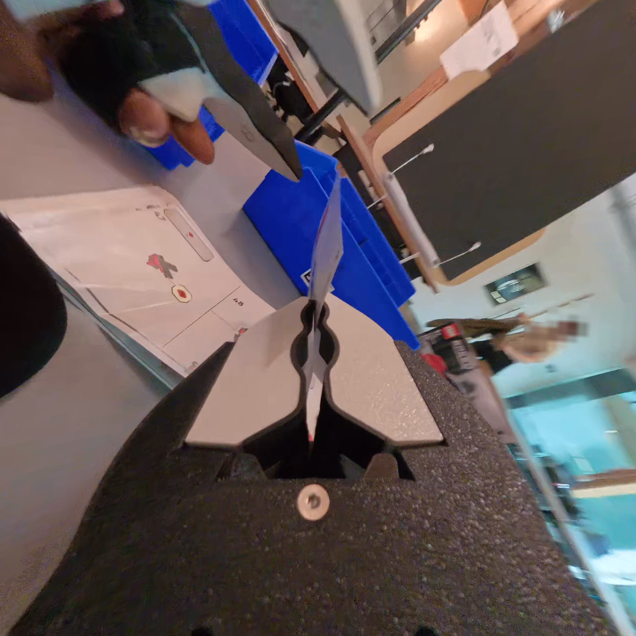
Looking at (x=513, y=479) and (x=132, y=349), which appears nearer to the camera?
(x=513, y=479)

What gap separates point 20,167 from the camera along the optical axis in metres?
0.158

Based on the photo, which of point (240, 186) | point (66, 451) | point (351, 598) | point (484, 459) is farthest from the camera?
point (240, 186)

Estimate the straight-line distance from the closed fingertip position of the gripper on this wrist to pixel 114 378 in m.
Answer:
0.123

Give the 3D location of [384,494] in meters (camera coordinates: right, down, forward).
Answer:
(0.013, 0.034, 0.051)

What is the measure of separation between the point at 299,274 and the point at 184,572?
0.330m

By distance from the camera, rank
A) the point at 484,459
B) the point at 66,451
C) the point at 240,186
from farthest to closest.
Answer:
1. the point at 240,186
2. the point at 66,451
3. the point at 484,459

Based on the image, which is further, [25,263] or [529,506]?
[25,263]

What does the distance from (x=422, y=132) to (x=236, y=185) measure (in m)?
0.374

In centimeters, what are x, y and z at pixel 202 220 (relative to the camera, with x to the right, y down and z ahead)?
(-11.7, -9.9, 27.1)

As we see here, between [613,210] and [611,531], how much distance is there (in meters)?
4.953

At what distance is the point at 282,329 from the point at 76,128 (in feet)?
0.798

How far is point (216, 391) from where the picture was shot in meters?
0.077

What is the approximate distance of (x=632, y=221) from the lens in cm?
333.2

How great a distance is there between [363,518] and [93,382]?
160 millimetres

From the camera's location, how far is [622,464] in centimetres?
439.1

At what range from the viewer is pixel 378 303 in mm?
332

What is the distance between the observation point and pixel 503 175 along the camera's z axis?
1.656ft

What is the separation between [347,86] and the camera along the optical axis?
9.5cm

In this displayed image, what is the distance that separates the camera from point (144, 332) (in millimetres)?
174

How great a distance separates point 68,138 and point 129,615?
0.275m

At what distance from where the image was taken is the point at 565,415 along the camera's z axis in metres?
4.510

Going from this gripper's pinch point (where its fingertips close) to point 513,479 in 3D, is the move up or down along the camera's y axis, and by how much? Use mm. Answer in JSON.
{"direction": "down", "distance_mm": 44}

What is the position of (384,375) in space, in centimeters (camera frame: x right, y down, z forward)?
(2.0, 1.8, 8.2)

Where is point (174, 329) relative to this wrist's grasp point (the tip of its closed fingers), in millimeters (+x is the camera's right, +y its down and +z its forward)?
(-102, 18, 48)

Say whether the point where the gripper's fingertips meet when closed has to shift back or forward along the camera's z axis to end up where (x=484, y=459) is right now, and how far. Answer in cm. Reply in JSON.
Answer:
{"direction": "back", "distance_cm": 8.4}

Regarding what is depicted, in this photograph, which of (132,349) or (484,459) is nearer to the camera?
(484,459)
